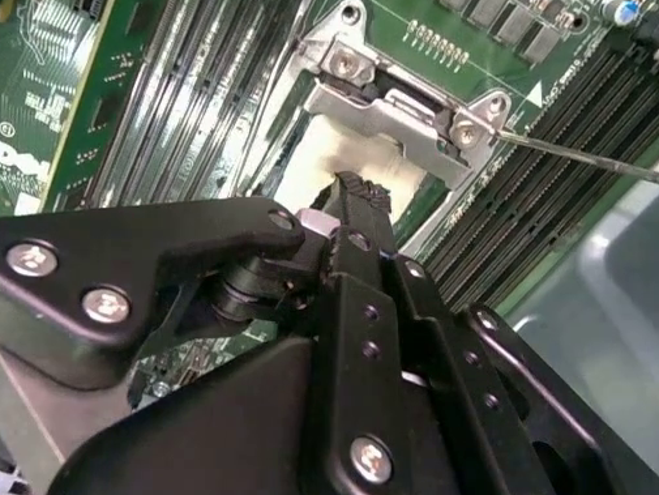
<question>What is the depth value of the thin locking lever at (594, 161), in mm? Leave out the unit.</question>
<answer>180</answer>
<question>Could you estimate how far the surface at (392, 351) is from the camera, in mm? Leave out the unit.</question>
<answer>86</answer>
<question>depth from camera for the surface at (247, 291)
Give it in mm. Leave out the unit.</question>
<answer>107</answer>
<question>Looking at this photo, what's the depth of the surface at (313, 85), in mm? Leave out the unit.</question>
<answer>162</answer>
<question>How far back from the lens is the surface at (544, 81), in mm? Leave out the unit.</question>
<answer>166</answer>
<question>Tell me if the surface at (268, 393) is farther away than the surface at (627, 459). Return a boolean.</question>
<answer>false</answer>
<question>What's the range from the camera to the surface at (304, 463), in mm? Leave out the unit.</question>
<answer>64</answer>
